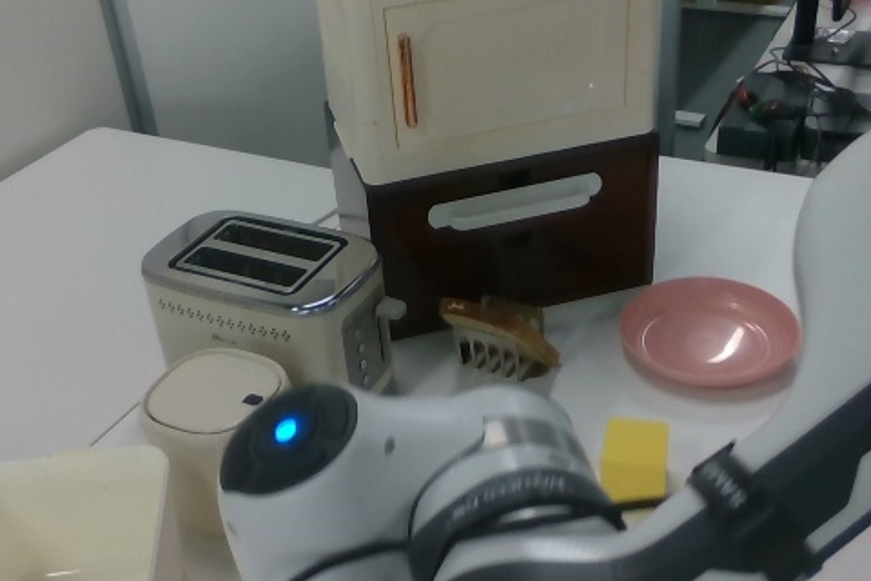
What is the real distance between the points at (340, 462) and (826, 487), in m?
0.197
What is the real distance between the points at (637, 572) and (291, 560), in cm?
15.1
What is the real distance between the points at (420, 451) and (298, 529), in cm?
6.5
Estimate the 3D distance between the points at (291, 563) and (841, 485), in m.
0.231
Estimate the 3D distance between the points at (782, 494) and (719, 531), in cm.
2.8
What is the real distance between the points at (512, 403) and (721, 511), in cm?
12.8
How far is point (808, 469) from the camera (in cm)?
42.5
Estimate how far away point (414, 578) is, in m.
0.529
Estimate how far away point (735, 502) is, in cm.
42.7
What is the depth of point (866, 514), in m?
0.444
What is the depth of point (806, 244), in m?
0.483
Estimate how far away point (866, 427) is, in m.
0.425
